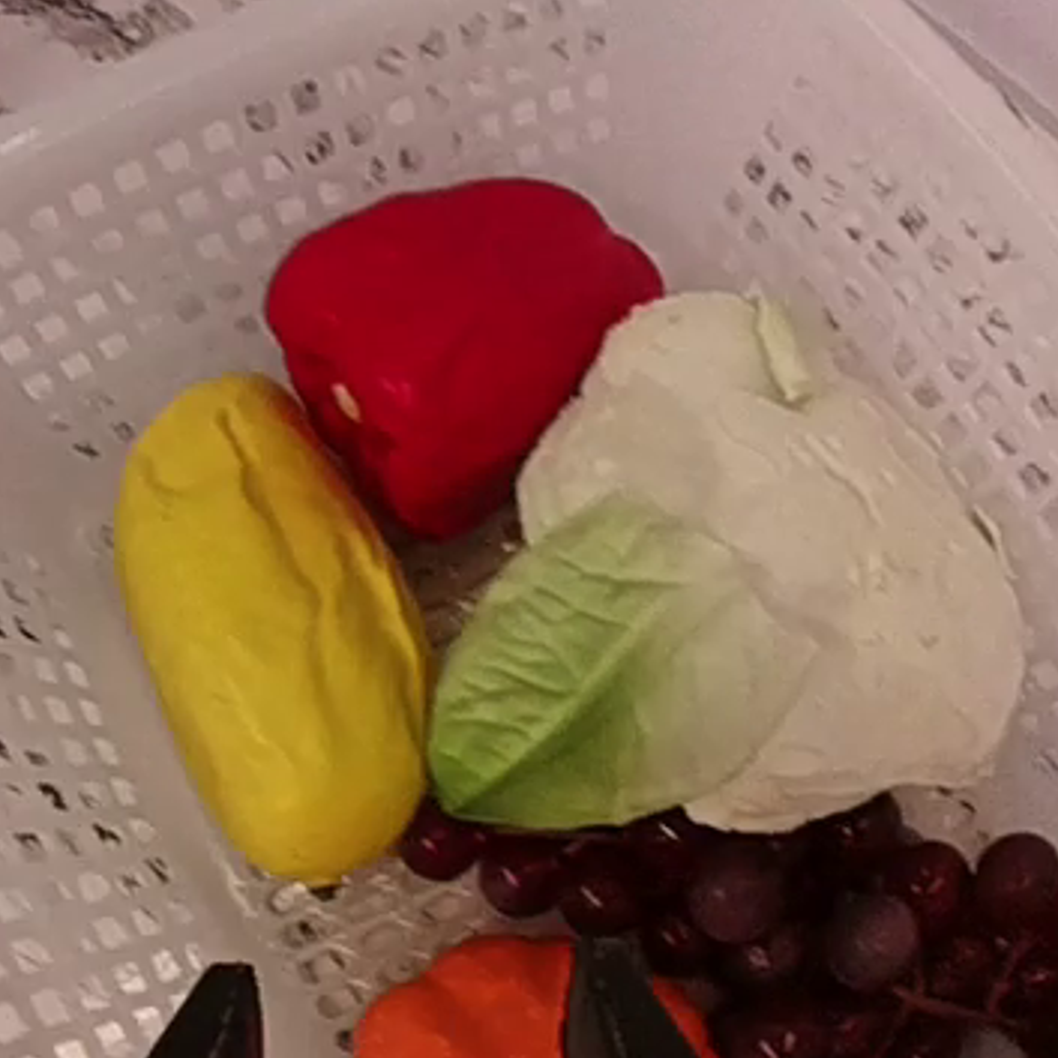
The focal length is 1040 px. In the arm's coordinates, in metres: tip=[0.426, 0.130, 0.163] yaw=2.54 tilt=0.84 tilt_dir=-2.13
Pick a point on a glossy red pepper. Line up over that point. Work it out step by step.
Glossy red pepper: pixel (436, 319)
Where the gripper would land: (422, 934)
Gap right in the image: about 0.006 m
Gap up in the image: about 0.123 m
Image right, in the arm's axes = (cos(yaw), sin(yaw)) = (cos(2.54), sin(2.54)) = (-0.824, 0.566)
Image up, in the arm's axes = (-sin(yaw), cos(yaw)) = (-0.566, -0.824)
Move = gap right * image right + gap up * image up = 0.006 * (-0.824, 0.566) + 0.123 * (-0.566, -0.824) = (-0.075, -0.098) m
New position = tip + move = (0.426, 0.130) + (-0.075, -0.098) = (0.351, 0.032) m
Distance to move = sqrt((-0.075)^2 + (-0.098)^2) = 0.123 m
Lined up before moving (within 0.02 m)? 0.123 >= 0.02, so no
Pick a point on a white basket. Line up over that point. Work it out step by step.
White basket: pixel (675, 55)
Where the gripper would land: (422, 934)
Gap right in the image: about 0.069 m
Gap up in the image: about 0.199 m
Image right, in the arm's axes = (cos(yaw), sin(yaw)) = (cos(2.54), sin(2.54)) = (-0.824, 0.566)
Image up, in the arm's axes = (-sin(yaw), cos(yaw)) = (-0.566, -0.824)
Move = gap right * image right + gap up * image up = 0.069 * (-0.824, 0.566) + 0.199 * (-0.566, -0.824) = (-0.169, -0.125) m
New position = tip + move = (0.426, 0.130) + (-0.169, -0.125) = (0.257, 0.005) m
Distance to move = sqrt((-0.169)^2 + (-0.125)^2) = 0.210 m
Lined up before moving (within 0.02 m)? 0.210 >= 0.02, so no
